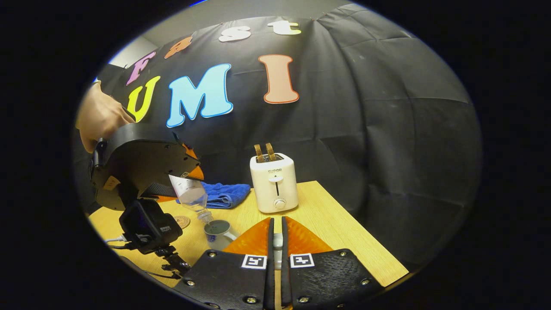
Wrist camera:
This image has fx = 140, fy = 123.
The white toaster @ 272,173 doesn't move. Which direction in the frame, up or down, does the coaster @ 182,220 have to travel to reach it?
Up
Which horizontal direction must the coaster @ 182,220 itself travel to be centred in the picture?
Right
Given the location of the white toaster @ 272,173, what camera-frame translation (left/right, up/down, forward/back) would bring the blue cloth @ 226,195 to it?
Right 15.6cm, up 9.5cm, back 7.4cm
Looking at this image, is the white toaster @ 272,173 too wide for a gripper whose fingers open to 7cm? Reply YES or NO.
YES
